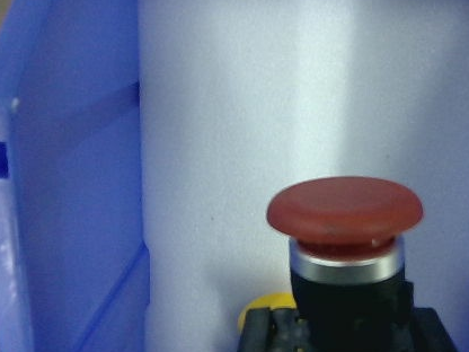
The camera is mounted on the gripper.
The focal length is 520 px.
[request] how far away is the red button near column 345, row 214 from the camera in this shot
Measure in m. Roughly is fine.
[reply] 0.13m
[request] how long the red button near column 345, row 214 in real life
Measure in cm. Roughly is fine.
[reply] 4cm
